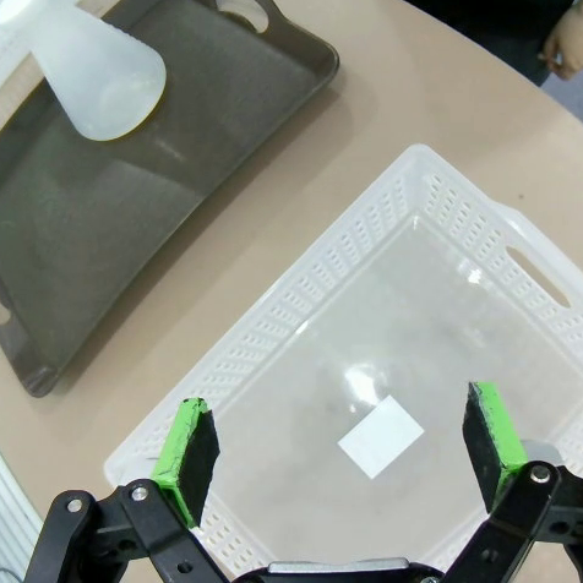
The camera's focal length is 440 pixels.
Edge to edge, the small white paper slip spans 3.5 cm.
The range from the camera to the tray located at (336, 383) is 30.9 cm.
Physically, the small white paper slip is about 5.1 cm in length.
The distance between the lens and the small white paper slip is 29.9 cm.
